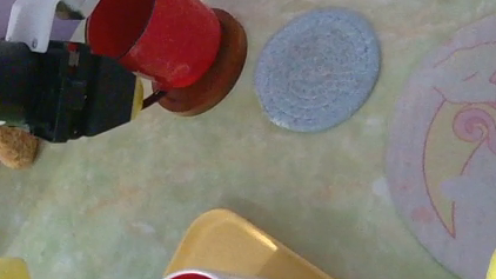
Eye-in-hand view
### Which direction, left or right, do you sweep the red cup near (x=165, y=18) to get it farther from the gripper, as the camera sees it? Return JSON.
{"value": "left"}

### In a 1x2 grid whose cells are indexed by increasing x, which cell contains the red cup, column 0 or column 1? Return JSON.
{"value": "column 0"}

